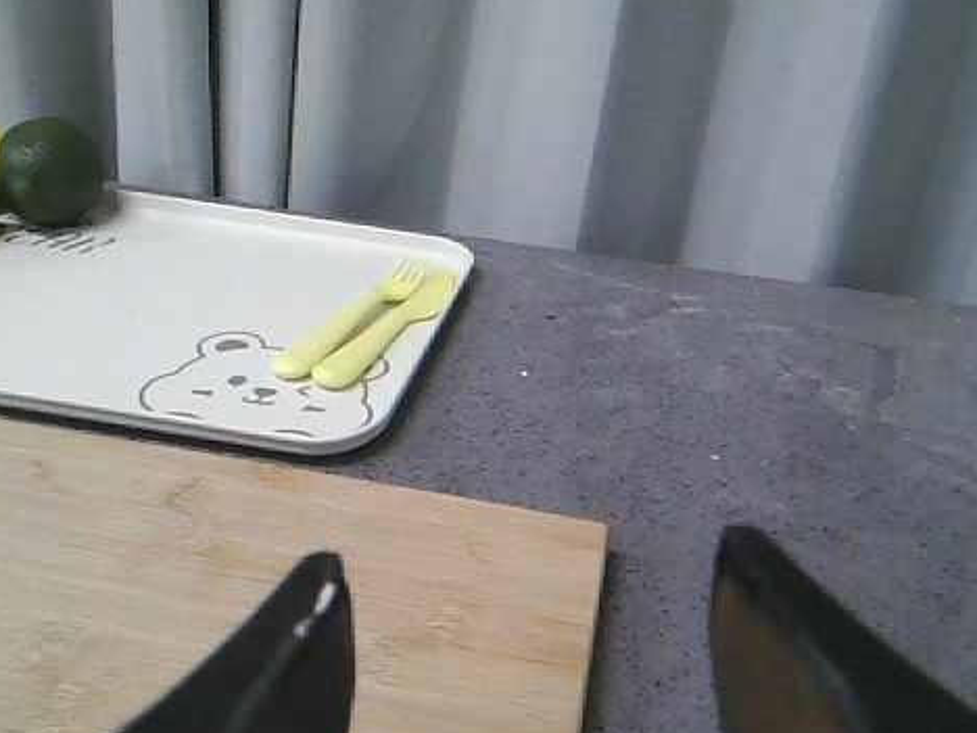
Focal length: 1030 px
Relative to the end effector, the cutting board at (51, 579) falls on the left.
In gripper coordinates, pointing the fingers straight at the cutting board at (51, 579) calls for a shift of 6.8 inches to the left and 5.5 inches down.
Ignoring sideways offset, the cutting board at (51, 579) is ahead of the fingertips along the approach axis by 8.5 inches.
